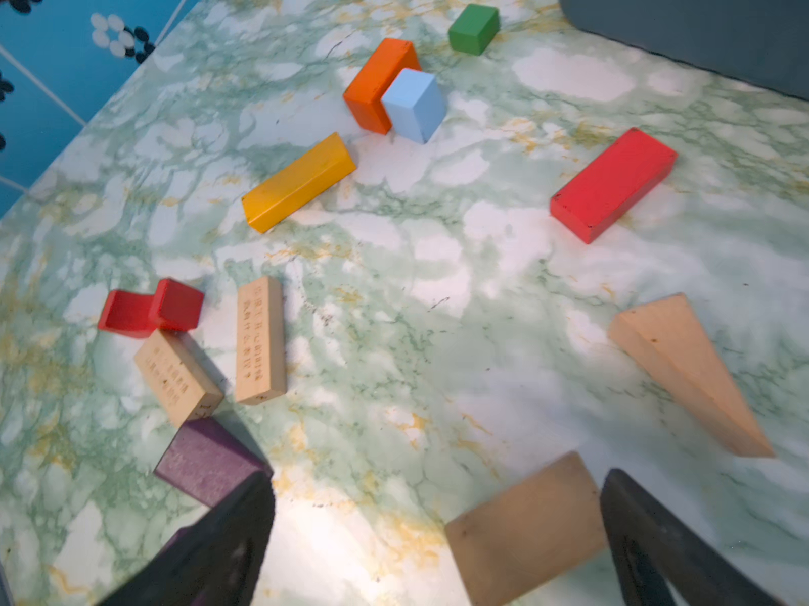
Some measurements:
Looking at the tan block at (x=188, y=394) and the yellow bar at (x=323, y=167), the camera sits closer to the tan block.
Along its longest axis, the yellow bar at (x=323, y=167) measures 9 centimeters.
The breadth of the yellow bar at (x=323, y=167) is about 3 centimeters.
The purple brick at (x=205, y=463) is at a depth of 19 centimeters.
